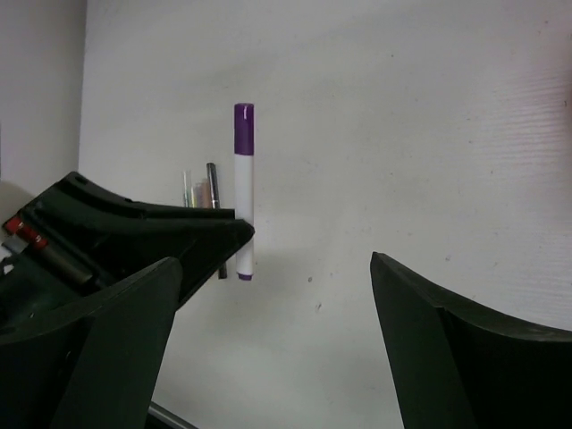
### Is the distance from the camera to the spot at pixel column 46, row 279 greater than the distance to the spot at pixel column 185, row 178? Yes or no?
no

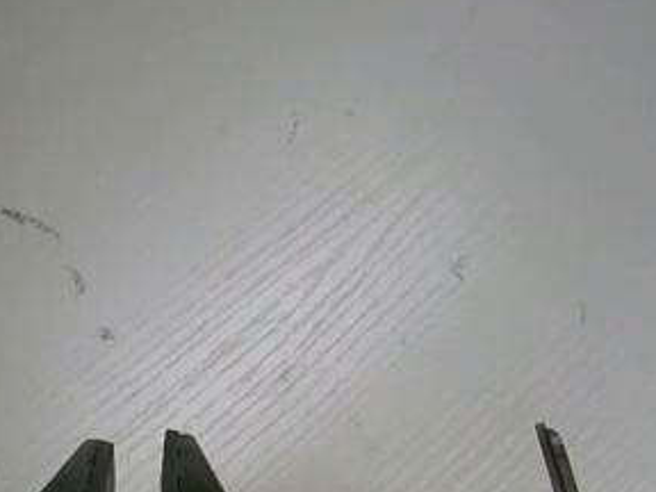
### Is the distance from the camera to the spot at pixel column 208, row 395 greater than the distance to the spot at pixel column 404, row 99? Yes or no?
no

